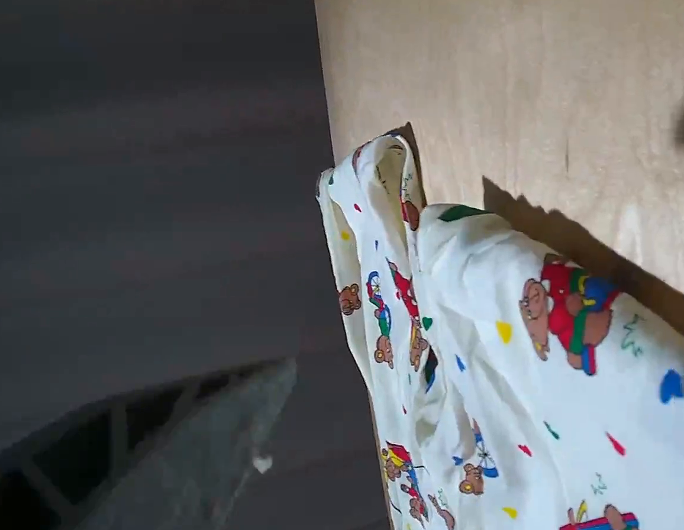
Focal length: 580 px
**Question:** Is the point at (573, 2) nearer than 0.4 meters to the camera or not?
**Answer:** Yes

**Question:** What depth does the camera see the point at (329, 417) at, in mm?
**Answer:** 1258 millimeters

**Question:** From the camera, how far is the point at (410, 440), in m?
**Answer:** 0.482 meters

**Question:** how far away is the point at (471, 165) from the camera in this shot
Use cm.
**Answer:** 26.9 centimeters

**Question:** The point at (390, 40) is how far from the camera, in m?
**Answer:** 0.348 meters

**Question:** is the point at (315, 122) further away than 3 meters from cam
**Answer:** No

